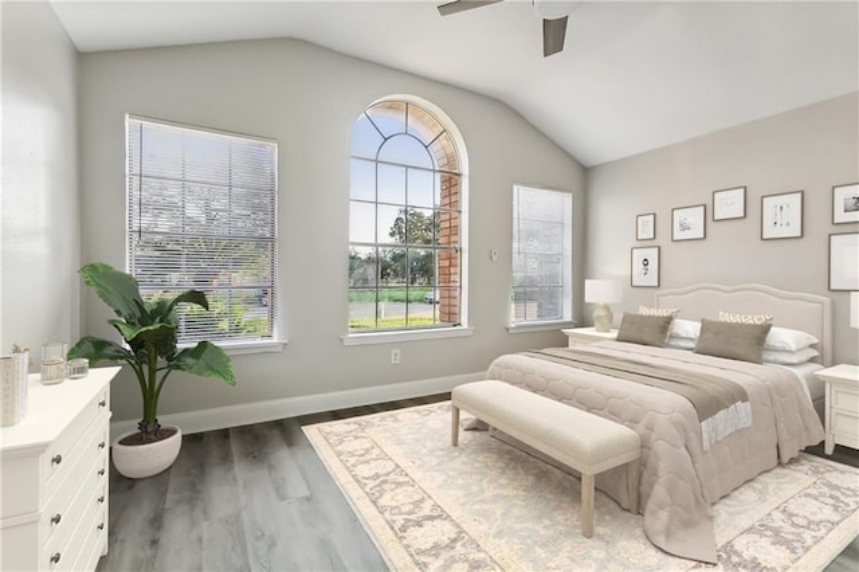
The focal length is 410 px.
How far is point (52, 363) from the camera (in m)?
1.637
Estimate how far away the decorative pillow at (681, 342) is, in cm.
376.7
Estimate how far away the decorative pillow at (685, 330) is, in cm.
381.0
